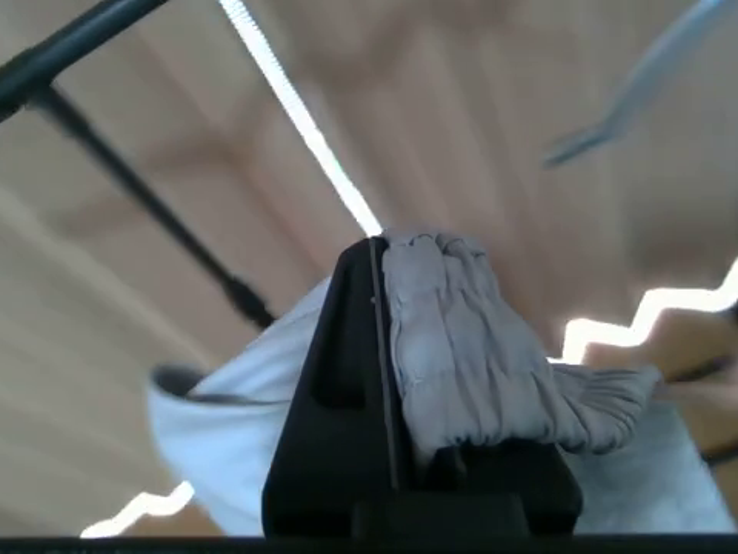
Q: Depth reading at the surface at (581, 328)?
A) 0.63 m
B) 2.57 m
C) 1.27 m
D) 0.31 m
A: C
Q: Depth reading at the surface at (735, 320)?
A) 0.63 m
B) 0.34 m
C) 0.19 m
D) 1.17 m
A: D
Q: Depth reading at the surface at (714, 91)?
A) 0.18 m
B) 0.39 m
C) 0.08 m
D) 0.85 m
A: D
